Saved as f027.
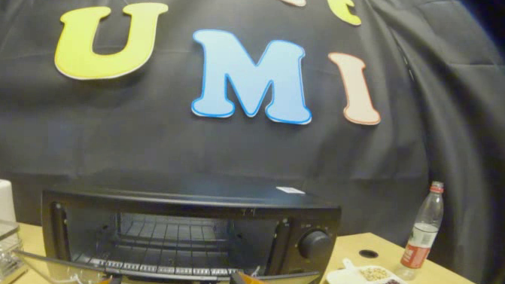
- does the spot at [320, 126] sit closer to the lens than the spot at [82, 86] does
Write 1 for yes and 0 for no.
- 0
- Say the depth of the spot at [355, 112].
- approximately 0.817 meters
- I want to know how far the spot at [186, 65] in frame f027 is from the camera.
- approximately 0.631 meters
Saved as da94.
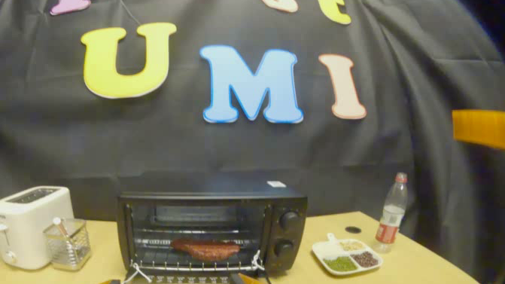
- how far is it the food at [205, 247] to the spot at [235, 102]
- approximately 0.546 meters
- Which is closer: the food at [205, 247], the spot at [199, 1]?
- the food at [205, 247]
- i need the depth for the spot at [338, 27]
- approximately 1.023 meters
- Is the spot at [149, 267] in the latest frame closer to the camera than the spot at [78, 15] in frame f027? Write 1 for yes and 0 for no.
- 1
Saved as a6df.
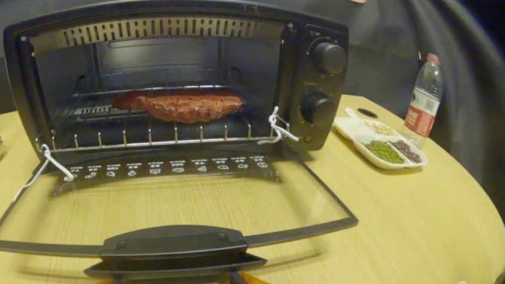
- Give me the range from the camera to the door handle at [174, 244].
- approximately 0.122 meters
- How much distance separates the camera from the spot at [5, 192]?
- approximately 0.166 meters
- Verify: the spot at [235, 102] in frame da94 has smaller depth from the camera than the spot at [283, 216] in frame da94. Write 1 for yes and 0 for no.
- 0
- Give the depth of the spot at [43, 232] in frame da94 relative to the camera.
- approximately 0.330 meters
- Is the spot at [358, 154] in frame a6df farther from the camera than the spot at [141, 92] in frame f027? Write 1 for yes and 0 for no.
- 0
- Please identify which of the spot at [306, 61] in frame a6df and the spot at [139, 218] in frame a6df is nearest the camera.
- the spot at [139, 218] in frame a6df
